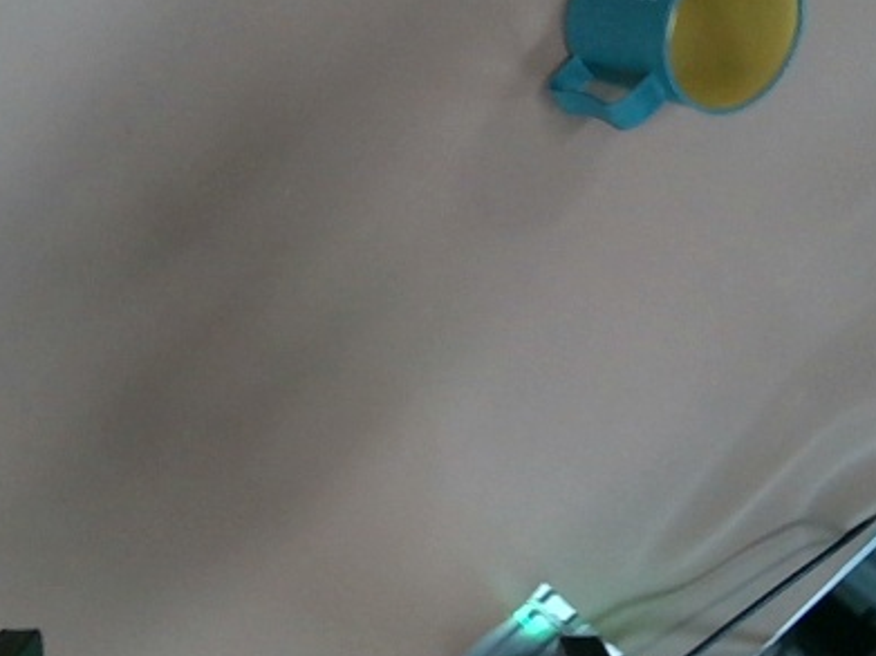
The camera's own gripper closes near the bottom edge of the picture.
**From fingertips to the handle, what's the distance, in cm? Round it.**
35 centimetres

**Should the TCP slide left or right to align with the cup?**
right

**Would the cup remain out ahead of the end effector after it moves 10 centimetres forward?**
yes

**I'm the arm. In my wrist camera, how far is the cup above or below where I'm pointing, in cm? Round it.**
up: 20 centimetres

